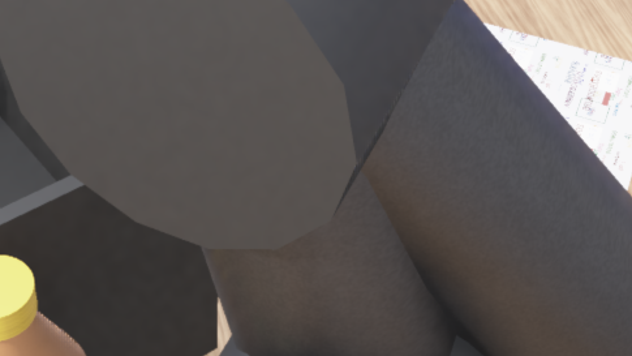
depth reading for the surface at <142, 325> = 23 inches.
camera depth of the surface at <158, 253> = 22 inches.
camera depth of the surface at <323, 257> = 13 inches.
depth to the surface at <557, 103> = 32 inches.
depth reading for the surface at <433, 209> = 13 inches.
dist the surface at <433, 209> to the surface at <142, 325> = 11 inches.
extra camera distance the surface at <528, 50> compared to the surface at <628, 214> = 18 inches.
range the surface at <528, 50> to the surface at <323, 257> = 21 inches.
